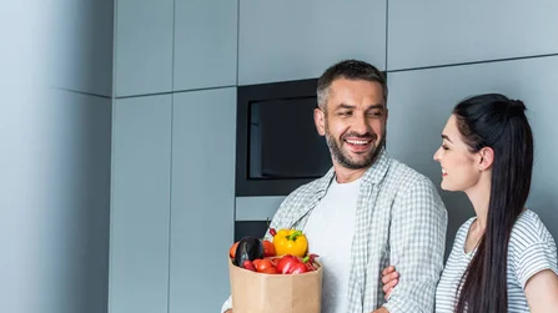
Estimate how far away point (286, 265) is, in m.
1.960
